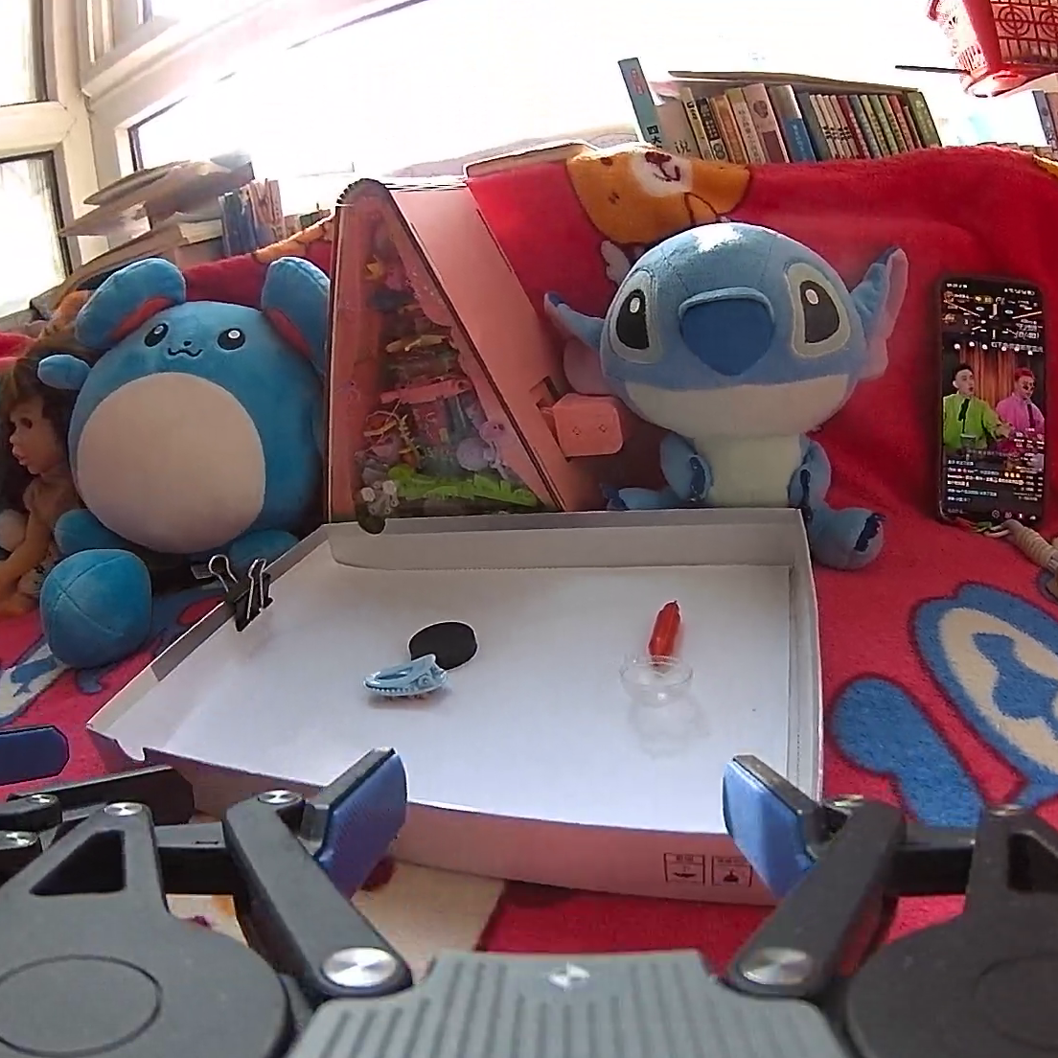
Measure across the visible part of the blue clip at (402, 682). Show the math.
True size ≈ 3.3 cm
Endpoints: (374, 692), (442, 669)
Apparent size = √((442 − 374)² + (692 − 669)²) = 72 px
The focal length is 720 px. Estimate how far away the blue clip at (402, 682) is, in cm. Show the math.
Depth = focal length × true size ÷ apparent size = 720 × 3.3 ÷ 72 = 33.0 cm
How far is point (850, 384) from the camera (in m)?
0.35
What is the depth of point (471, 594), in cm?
39.3
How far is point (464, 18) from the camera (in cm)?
53.7
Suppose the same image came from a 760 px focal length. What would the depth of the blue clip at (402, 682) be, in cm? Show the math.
Depth = focal length × true size ÷ apparent size = 760 × 3.3 ÷ 72 = 34.8 cm
